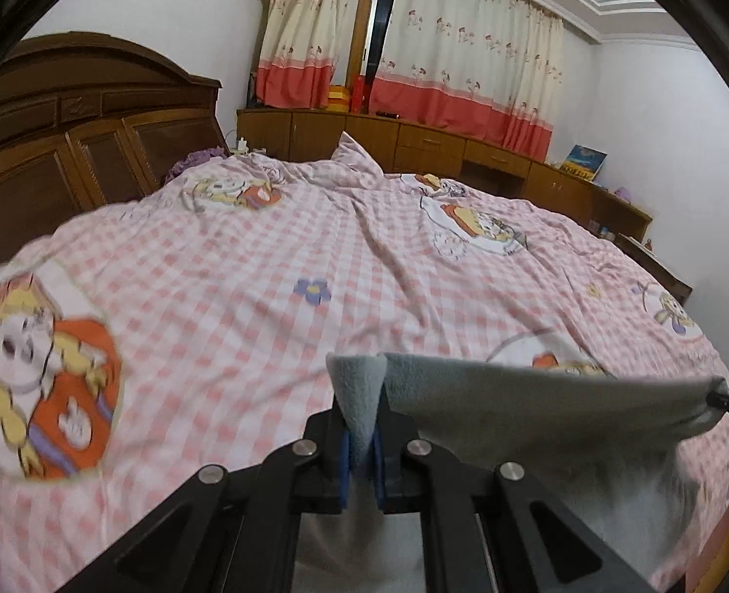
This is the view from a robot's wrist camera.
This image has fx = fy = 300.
Q1. What depth would a depth sensor at the camera report for point x=318, y=427?
A) 1.1 centimeters
B) 4.3 centimeters
C) 2.2 centimeters
D) 8.4 centimeters
A1. D) 8.4 centimeters

Q2. Which sits further from the lens, the pink checked bedspread seen at x=270, y=270 or point x=228, y=341?
A) point x=228, y=341
B) the pink checked bedspread seen at x=270, y=270
A2. B) the pink checked bedspread seen at x=270, y=270

Q3. depth from camera for point x=350, y=281
A) 26.0 centimeters
B) 45.1 centimeters
A3. B) 45.1 centimeters

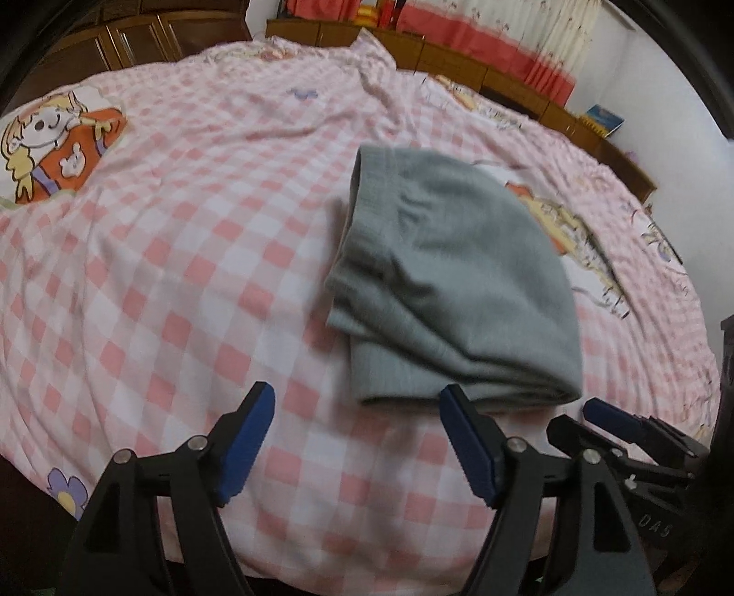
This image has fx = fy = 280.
Q4. What depth would a depth sensor at the camera report for the grey pants seen at x=453, y=284?
A) 12.8 centimeters
B) 20.4 centimeters
C) 32.4 centimeters
D) 8.1 centimeters
A4. A) 12.8 centimeters

Q5. Which sits further from the lens, point x=279, y=195 or the pink checked bedsheet seen at x=160, y=275?
A) the pink checked bedsheet seen at x=160, y=275
B) point x=279, y=195
A5. B) point x=279, y=195

Q6. depth from camera for point x=386, y=122
A) 140.5 centimeters
B) 34.3 centimeters
C) 69.4 centimeters
D) 17.0 centimeters
A6. B) 34.3 centimeters

